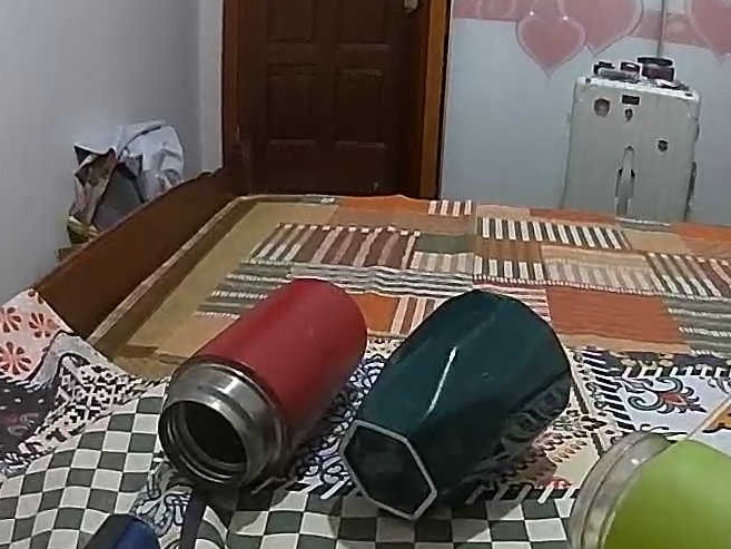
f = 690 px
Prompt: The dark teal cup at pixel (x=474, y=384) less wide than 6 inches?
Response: Yes.

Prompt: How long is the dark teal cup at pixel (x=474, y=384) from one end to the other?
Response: 10.1 centimeters.

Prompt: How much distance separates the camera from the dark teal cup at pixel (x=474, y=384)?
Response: 25.6 centimeters.

